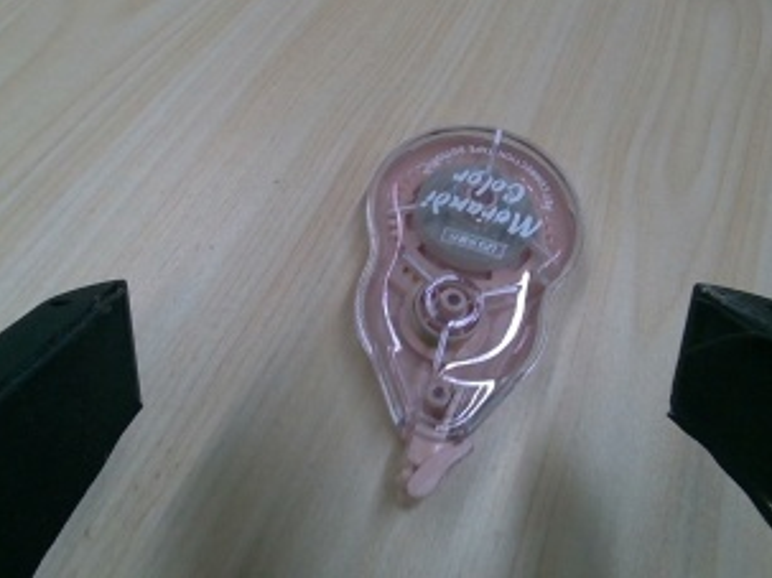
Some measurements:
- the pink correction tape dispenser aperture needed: 4.4 cm.
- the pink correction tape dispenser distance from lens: 13.5 cm.
